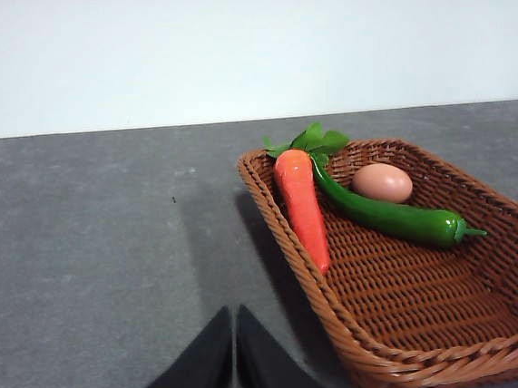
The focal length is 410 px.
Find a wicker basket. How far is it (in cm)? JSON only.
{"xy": [410, 308], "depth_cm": 30.0}
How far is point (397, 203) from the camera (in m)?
0.41
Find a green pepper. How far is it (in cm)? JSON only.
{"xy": [391, 217], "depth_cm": 36.7}
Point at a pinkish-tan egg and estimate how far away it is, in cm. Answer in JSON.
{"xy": [382, 181], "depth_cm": 40.8}
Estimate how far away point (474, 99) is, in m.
0.82
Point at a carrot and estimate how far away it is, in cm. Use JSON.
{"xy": [305, 204], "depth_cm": 36.3}
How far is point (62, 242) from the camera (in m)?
0.41
